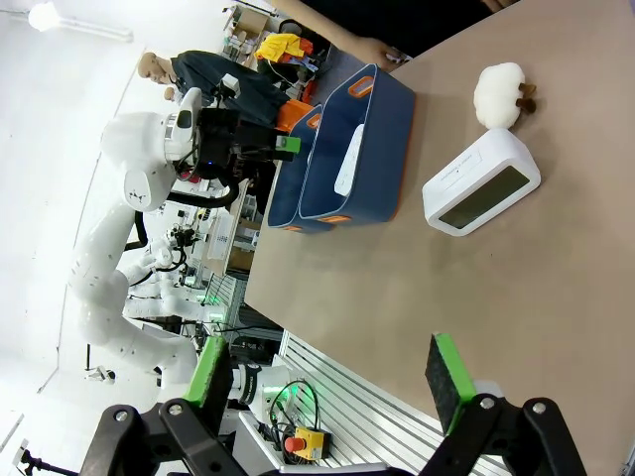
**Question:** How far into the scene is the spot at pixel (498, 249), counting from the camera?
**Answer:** 37.2 centimetres

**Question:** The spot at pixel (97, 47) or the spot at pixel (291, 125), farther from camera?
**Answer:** the spot at pixel (97, 47)

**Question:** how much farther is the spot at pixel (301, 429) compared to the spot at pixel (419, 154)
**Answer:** 28.4 centimetres

